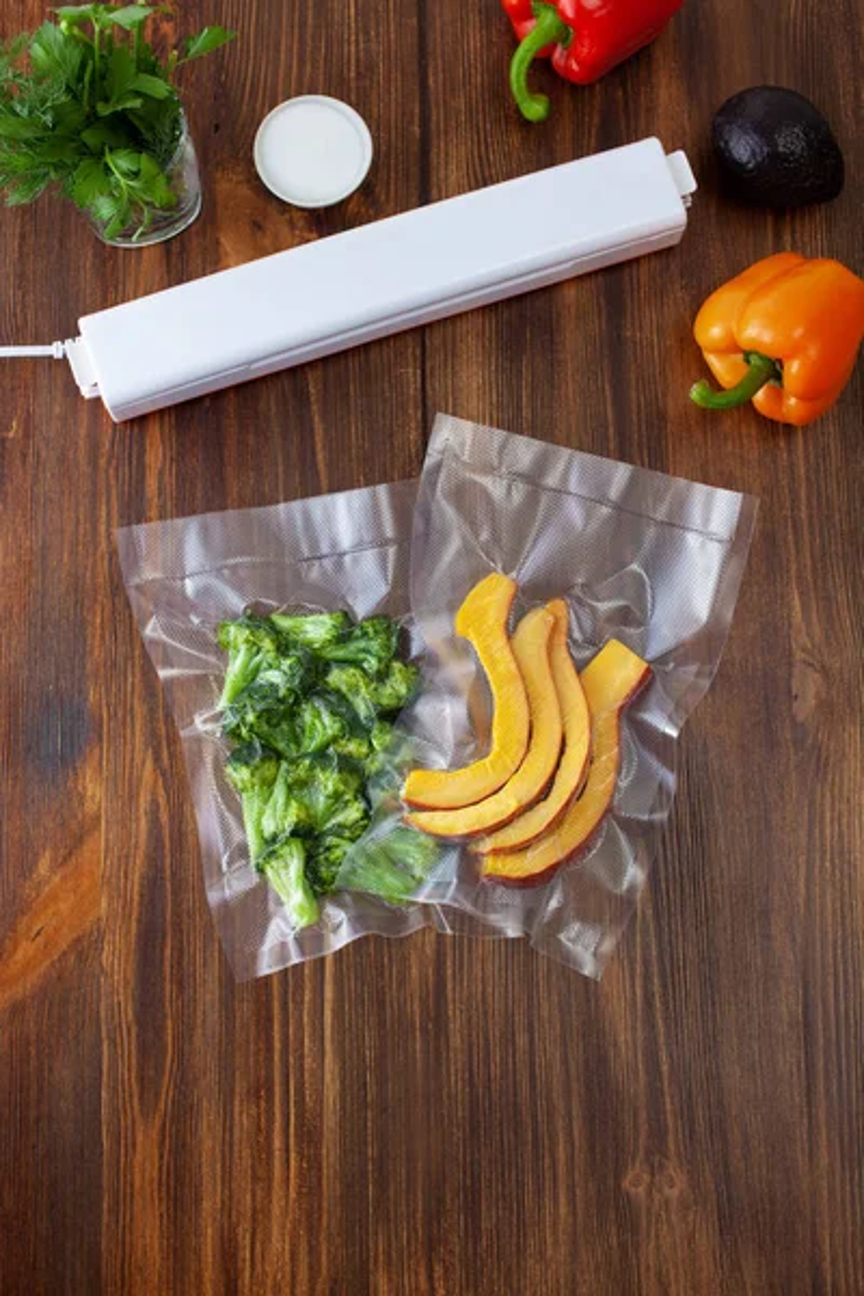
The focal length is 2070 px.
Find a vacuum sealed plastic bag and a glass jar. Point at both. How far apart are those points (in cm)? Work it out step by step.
Vacuum sealed plastic bag: at (625, 685), depth: about 116.9 cm
Glass jar: at (171, 214), depth: about 121.6 cm
Offset across the image: about 38.0 cm
Depth offset = 121.6 - 116.9 = 4.7 cm
Straight-line distance = sqrt(offset across the image^2 + depth offset^2) = sqrt(38.0^2 + 4.7^2) = 38.3 cm
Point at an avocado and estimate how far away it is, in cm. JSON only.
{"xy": [776, 150], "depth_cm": 120.0}
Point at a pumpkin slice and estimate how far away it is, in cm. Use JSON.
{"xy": [571, 748], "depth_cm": 113.0}
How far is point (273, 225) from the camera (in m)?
1.23
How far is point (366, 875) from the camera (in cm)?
115.9
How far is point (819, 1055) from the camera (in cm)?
118.0
